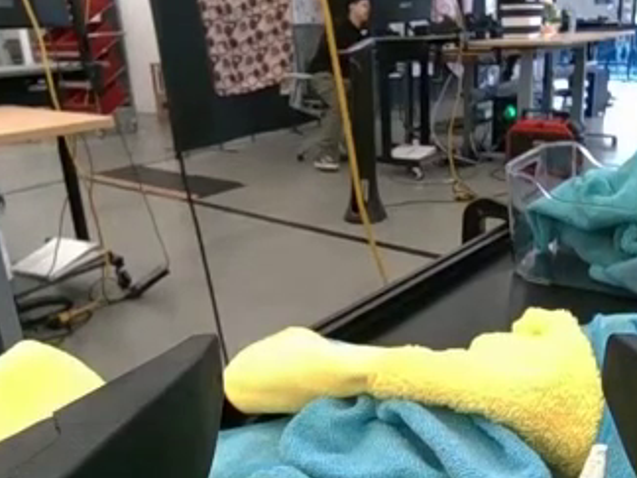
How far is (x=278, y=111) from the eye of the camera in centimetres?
558.8

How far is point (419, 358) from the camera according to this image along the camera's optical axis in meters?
0.34

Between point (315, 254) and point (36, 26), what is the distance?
1509 mm

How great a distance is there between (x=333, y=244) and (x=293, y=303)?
66.8 centimetres

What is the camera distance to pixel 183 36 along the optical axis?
4.80 metres

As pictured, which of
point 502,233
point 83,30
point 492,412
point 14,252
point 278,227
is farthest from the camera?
point 278,227

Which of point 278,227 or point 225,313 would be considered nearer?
point 225,313

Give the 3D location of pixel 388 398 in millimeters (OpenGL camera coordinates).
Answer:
(37, -84, -330)

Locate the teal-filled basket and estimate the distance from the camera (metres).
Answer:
[586,195], 0.600 metres

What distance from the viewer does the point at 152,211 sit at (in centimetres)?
404.2

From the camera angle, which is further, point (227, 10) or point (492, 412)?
point (227, 10)

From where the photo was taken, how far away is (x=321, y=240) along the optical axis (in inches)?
129.97

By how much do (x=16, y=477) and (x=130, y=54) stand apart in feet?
18.76

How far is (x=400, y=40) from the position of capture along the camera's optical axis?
3.52m

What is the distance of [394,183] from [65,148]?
2.13 m

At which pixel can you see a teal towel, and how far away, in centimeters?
(392, 471), 29.5 centimeters

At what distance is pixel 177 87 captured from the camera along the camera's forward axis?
482.9 cm

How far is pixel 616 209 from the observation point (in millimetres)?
569

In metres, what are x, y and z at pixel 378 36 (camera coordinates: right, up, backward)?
(0.338, 1.122, -3.560)
